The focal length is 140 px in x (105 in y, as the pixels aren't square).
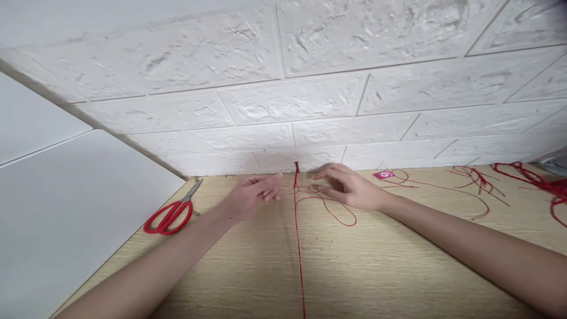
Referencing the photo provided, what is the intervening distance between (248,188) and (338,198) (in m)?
0.166

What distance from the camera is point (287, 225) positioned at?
26.9cm

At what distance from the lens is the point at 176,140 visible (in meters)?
0.280

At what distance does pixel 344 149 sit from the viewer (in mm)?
296

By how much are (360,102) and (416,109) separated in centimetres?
9.0

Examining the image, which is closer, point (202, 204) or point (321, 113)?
point (321, 113)

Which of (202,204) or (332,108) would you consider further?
(202,204)

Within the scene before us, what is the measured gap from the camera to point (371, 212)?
275 mm

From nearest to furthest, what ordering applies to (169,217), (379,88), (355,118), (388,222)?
(379,88)
(355,118)
(388,222)
(169,217)

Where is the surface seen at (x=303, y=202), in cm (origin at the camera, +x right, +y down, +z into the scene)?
(3.6, 12.3, 30.4)

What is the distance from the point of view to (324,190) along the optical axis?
0.936 ft

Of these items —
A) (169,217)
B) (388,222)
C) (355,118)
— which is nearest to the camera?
(355,118)

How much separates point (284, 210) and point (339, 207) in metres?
0.114

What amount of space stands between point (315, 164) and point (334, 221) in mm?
160

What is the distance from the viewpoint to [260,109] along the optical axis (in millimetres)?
213

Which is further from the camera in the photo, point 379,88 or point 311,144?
point 311,144

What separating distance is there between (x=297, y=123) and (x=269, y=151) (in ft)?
0.337

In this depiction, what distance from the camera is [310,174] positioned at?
14.51 inches

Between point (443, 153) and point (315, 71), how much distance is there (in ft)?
1.172

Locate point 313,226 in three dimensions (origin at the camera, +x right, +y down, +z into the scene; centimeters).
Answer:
(5.0, 16.7, 26.2)

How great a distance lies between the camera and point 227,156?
31.9cm

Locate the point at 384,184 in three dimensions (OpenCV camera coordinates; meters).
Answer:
(0.218, 0.075, 0.312)

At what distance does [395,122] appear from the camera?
23.4cm
